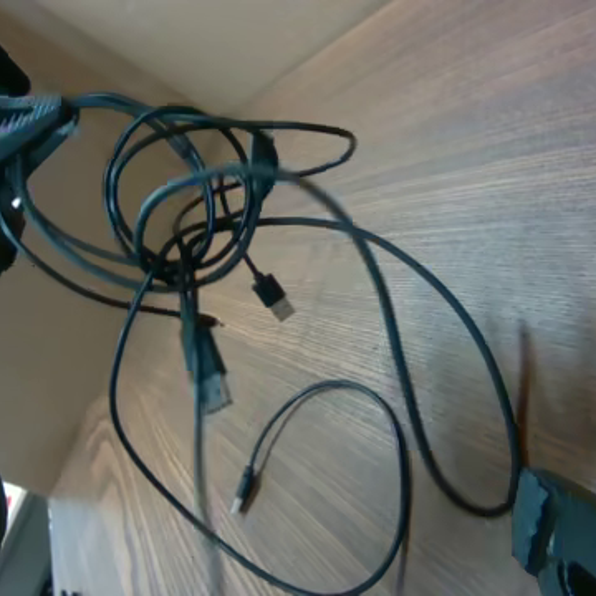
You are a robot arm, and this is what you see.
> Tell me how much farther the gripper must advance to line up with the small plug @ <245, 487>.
~0.23 m.
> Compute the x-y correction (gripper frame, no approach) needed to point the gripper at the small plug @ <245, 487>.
Left: 0.02 m, then down: 0.22 m.
